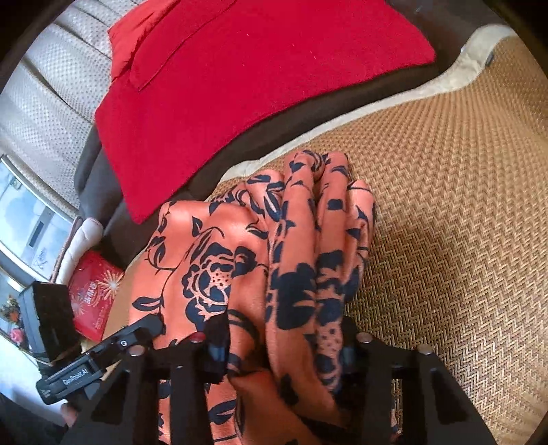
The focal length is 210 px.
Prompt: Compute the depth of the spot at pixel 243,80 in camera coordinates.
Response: 11.5 inches.

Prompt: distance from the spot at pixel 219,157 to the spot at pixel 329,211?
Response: 13.3 inches.

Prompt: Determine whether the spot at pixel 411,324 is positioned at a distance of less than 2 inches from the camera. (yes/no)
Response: No.

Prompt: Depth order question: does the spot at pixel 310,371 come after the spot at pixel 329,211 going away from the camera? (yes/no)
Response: No.

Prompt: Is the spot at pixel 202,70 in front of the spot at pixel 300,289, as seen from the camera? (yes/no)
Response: No.

